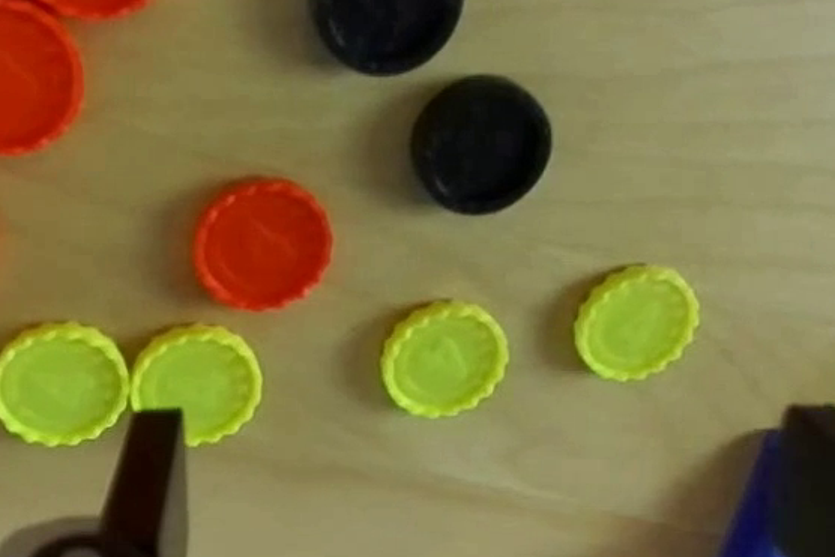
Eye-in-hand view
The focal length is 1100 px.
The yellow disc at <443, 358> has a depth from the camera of 27.7 centimeters.
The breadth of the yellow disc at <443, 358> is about 3.2 centimeters.
